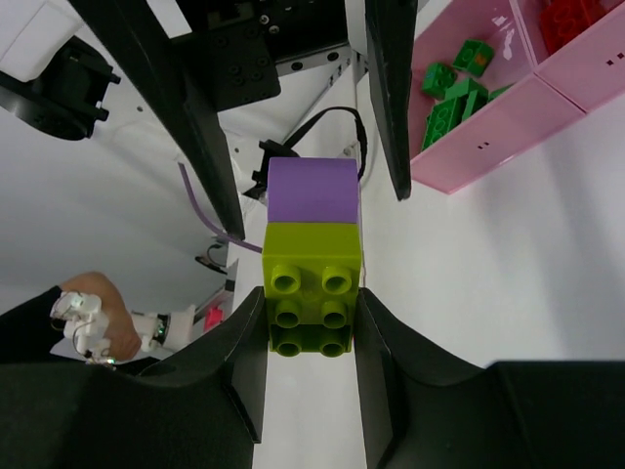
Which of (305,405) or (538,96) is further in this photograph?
(305,405)

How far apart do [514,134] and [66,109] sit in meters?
0.431

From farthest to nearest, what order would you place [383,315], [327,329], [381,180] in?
[381,180]
[327,329]
[383,315]

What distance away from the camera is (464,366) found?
0.072 metres

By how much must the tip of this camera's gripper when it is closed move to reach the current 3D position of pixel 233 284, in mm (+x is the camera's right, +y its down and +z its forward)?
(-216, 94, 832)

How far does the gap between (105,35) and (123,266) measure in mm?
1666

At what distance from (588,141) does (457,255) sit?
0.150 meters

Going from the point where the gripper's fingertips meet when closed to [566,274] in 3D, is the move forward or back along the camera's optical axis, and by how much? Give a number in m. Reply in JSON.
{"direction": "forward", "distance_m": 0.147}

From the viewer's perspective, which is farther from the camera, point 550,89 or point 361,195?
point 361,195

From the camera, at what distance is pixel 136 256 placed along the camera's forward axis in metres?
1.560

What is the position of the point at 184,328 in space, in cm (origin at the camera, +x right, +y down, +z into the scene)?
(-40.2, 26.5, 113.6)

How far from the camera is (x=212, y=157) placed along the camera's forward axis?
17.0 cm

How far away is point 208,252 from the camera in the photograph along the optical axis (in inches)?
58.89

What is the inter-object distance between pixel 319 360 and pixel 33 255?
4.853 ft

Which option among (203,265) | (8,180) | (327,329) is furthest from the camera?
(203,265)

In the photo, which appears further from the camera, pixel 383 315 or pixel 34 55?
pixel 34 55

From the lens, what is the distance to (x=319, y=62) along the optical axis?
204 mm

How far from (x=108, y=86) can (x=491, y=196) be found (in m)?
0.423

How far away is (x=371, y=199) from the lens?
1.837ft

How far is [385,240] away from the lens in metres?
0.505

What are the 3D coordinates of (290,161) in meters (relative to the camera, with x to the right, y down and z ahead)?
(-0.010, -0.028, 0.137)

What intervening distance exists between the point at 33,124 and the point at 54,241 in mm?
1261

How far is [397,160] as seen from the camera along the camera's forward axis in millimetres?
171

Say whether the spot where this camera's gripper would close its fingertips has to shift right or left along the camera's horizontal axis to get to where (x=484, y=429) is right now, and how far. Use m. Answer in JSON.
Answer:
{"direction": "right", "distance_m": 0.021}

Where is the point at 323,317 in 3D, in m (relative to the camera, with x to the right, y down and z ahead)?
(0.001, 0.026, 0.129)

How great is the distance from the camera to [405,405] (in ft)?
0.210

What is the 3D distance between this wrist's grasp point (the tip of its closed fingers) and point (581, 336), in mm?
235
